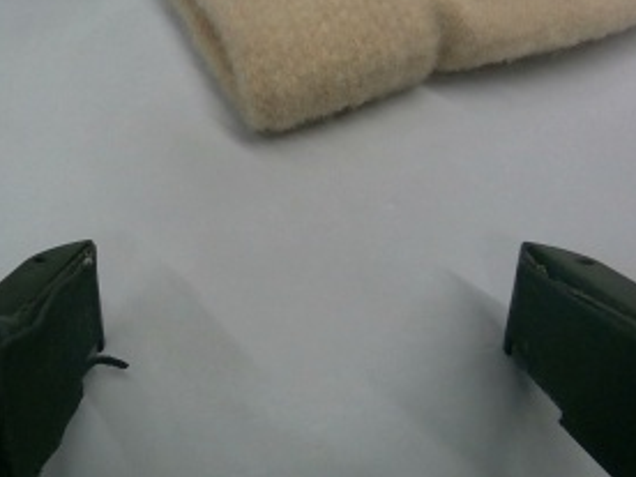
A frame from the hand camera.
- Is the beige knit glove at pixel <351, 42> in excess of 200mm from the lens? Return a boolean.
- false
- Point <450, 213> is how far from the camera, in millimetres?
- 121mm
- Is point <236, 220> less than 50mm out from the lens? Return a boolean.
- false
